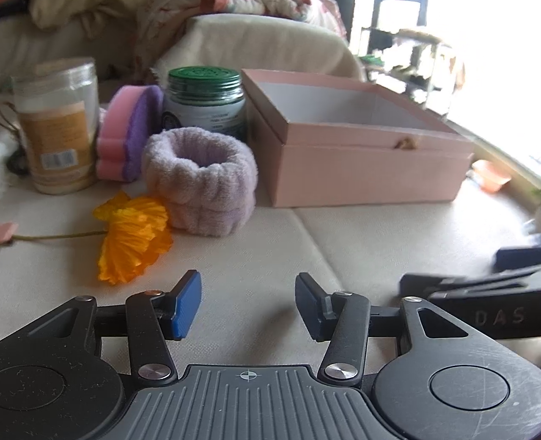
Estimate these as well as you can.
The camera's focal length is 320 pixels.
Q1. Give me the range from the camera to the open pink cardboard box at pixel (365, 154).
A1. 22.7 centimetres

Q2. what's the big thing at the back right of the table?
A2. It's an open pink box with a white inside.

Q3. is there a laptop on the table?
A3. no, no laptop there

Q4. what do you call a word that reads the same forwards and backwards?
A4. It's called a palindrome.

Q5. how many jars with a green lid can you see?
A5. just one

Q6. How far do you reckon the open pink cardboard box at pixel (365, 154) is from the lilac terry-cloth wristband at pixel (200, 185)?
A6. 12.6 centimetres

